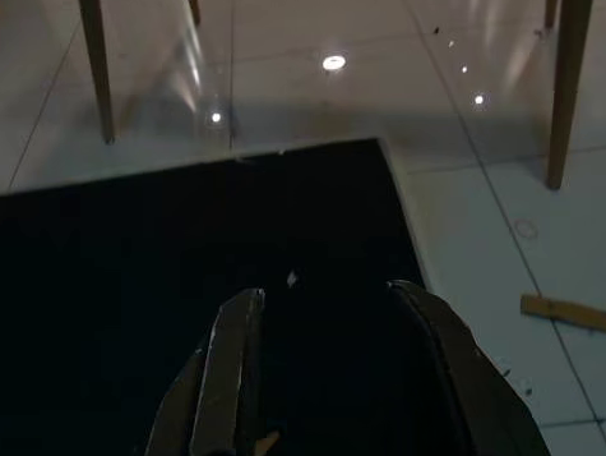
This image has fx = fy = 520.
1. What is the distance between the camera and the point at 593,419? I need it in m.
I'd estimate 0.789 meters.
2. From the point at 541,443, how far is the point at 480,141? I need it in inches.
It's about 46.2 inches.
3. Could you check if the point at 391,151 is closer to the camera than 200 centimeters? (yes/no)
Yes
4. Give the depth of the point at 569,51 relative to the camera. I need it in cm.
Estimated at 89.4 centimeters.
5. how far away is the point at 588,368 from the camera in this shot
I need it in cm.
Looks like 83.2 centimeters.
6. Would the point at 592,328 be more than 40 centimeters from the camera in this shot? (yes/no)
Yes
